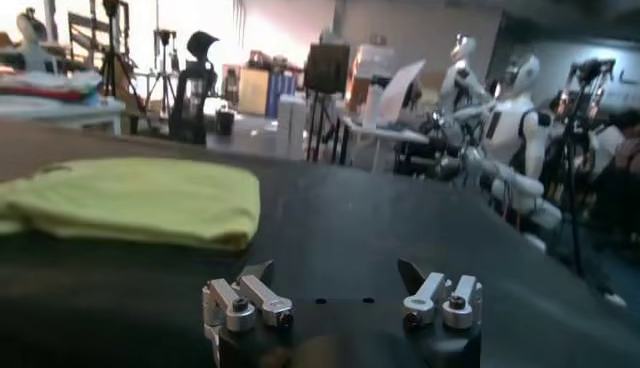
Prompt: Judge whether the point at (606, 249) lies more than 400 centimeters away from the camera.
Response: No

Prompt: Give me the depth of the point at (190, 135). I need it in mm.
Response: Approximately 2023 millimeters

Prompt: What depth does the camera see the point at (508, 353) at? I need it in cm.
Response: Approximately 28.8 centimeters

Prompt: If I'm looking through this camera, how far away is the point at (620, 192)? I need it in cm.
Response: Approximately 235.8 centimeters

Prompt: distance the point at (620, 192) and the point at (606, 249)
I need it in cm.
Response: Approximately 43.2 centimeters

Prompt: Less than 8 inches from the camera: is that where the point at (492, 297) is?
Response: No

